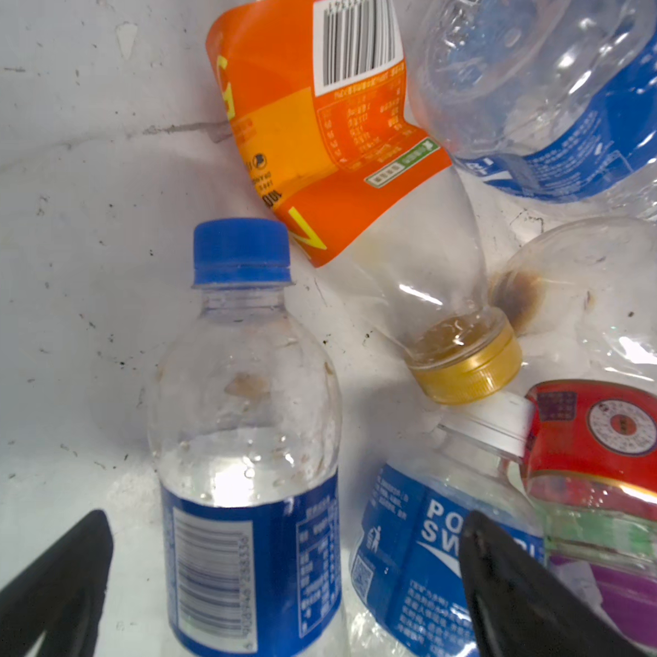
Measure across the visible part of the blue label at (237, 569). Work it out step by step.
True span ≈ 5.0 cm
Endpoints: (167, 573), (340, 564)
Apparent span = √((340 - 167)² + (573 - 564)²) = 173 px
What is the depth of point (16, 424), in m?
0.124
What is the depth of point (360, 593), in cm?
13.8
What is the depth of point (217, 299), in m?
0.110
